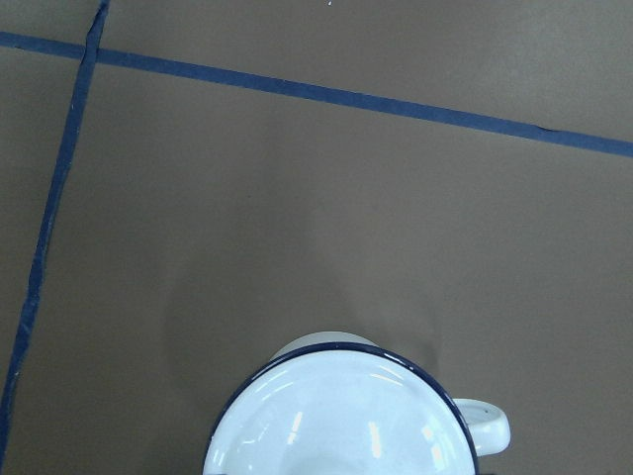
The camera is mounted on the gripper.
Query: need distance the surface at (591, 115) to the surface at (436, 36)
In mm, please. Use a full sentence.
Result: The real-world distance between the surface at (591, 115) and the surface at (436, 36) is approximately 113 millimeters.
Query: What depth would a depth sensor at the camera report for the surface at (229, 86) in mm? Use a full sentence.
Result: In this image, the depth of the surface at (229, 86) is roughly 299 millimeters.
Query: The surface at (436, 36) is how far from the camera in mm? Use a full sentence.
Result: The surface at (436, 36) sits 302 millimeters from the camera.
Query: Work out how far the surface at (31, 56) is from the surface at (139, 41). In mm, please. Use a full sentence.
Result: The vector from the surface at (31, 56) to the surface at (139, 41) has a length of 72 millimeters.
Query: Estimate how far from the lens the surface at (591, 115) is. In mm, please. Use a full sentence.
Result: The distance between the lens and the surface at (591, 115) is 298 millimeters.
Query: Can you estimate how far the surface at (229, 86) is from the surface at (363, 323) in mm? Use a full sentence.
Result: The direct distance between the surface at (363, 323) and the surface at (229, 86) works out to 175 millimeters.
